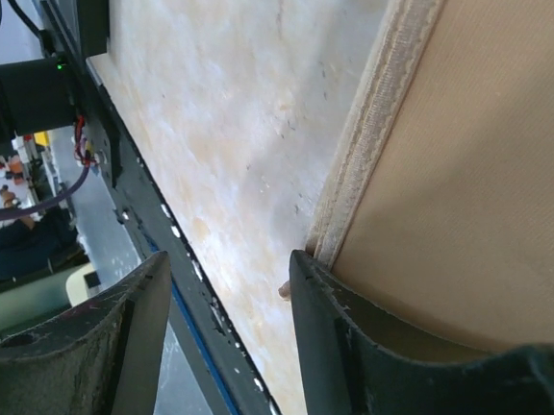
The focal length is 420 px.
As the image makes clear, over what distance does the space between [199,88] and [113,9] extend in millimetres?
111

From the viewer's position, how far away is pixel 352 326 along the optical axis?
3.31 inches

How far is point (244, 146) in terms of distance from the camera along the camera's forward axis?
161 millimetres

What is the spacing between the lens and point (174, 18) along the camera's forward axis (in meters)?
0.176

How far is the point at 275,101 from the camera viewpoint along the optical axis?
0.444 feet

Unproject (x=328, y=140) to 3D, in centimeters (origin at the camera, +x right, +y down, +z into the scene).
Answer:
(1.4, -1.9, 12.0)

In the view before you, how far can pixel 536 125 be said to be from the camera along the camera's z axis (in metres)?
0.074

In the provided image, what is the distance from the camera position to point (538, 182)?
0.077 m

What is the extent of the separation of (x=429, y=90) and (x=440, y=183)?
0.066 ft

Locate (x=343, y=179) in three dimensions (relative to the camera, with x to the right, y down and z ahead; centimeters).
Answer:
(1.8, -0.8, 11.9)

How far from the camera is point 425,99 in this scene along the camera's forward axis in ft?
0.296

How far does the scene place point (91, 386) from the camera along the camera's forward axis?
0.064 m

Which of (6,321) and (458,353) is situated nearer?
(458,353)

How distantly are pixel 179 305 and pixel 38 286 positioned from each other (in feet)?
15.146

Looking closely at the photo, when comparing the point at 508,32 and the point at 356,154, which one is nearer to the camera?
the point at 508,32

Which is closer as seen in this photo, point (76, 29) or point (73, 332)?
point (73, 332)
